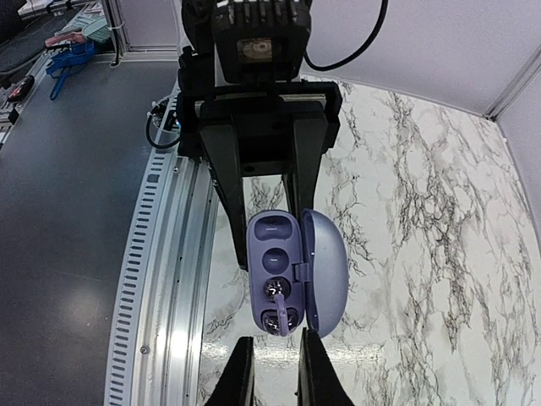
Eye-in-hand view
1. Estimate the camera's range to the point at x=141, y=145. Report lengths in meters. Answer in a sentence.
The depth of the point at x=141, y=145 is 0.466 metres.
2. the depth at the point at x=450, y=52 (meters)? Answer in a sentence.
The z-distance from the camera to the point at x=450, y=52 is 0.539 metres.
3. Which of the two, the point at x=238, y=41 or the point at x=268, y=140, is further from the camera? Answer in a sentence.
Between the point at x=238, y=41 and the point at x=268, y=140, the object deeper in the scene is the point at x=268, y=140.
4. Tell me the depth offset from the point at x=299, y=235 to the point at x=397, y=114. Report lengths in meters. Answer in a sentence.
From the viewpoint, the point at x=397, y=114 is farther than the point at x=299, y=235 by approximately 0.421 metres.
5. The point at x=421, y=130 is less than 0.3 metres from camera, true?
No.
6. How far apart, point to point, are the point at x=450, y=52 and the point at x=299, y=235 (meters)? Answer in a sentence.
The segment joining the point at x=450, y=52 and the point at x=299, y=235 has a length of 0.700 metres.
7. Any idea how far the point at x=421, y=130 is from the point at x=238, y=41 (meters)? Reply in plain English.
Straight-line distance, the point at x=421, y=130 to the point at x=238, y=41: 0.577 metres.
